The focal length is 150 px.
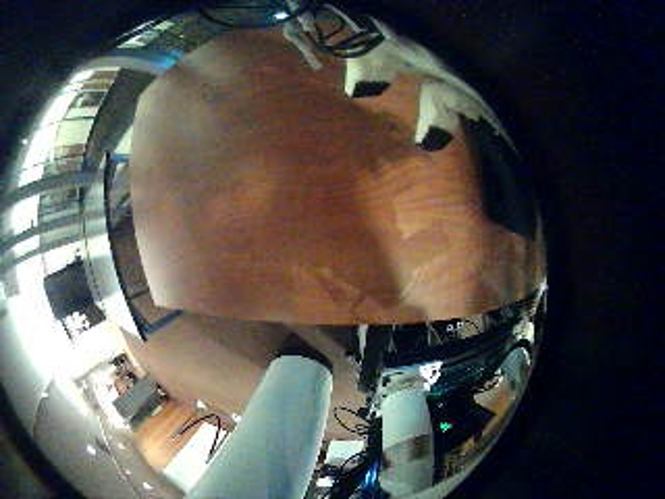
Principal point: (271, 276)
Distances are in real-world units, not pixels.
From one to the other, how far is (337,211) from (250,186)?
94 mm

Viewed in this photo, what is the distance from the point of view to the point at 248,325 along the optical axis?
122.4 centimetres

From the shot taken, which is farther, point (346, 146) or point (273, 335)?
point (273, 335)

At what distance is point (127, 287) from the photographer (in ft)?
6.543

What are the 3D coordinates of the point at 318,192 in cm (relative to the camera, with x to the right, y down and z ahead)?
(4.5, -7.9, 13.2)

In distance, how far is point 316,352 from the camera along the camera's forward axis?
1.055 m

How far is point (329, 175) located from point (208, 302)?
0.228 m

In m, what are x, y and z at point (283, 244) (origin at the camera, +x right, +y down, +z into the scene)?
(0.014, -0.034, 0.160)

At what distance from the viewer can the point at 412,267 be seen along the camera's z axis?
0.118 m

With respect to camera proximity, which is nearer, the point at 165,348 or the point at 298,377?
the point at 298,377

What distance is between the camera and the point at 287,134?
0.121m

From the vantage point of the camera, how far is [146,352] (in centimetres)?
286.3

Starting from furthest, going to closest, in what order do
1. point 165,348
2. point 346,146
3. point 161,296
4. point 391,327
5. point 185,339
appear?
point 165,348, point 185,339, point 391,327, point 161,296, point 346,146

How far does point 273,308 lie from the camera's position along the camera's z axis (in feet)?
0.623

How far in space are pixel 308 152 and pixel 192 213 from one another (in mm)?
163

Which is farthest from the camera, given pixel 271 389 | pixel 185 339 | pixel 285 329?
pixel 185 339

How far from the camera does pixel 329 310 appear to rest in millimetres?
164

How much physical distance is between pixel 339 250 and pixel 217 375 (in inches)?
86.53

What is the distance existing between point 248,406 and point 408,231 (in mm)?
1098

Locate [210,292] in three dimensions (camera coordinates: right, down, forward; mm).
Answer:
(-88, 23, 221)

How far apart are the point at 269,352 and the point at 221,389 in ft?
4.498

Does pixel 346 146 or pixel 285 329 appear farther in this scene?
pixel 285 329

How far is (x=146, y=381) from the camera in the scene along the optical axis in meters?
3.540
